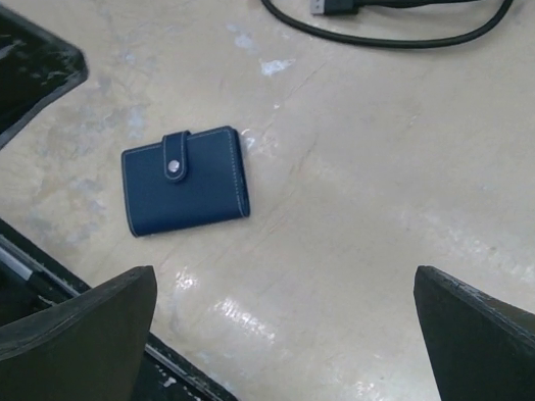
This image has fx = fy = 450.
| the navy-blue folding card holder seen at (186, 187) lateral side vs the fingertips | left |
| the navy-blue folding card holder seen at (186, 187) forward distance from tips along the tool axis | 0.176 metres |
